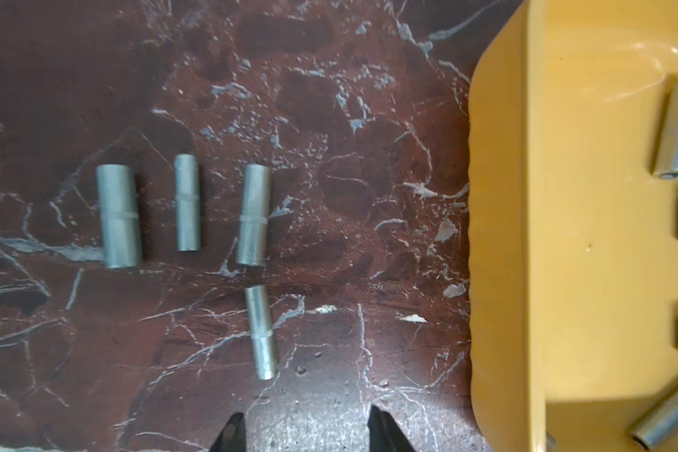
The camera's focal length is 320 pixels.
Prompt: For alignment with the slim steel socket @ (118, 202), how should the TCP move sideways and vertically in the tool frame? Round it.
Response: left: 9 cm; up: 4 cm

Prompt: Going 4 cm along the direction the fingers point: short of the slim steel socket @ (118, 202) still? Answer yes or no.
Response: yes

